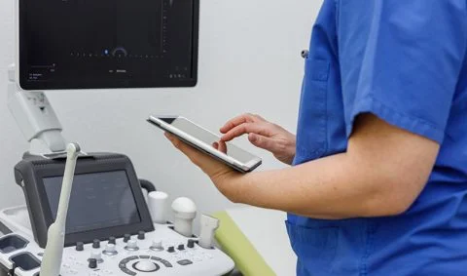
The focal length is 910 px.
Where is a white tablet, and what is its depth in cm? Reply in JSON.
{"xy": [206, 142], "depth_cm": 156.7}
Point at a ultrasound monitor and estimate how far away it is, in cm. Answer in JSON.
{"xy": [89, 197], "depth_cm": 196.5}
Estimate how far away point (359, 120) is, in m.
1.35
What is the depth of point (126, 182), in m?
2.03
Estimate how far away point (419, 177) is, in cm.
133.9
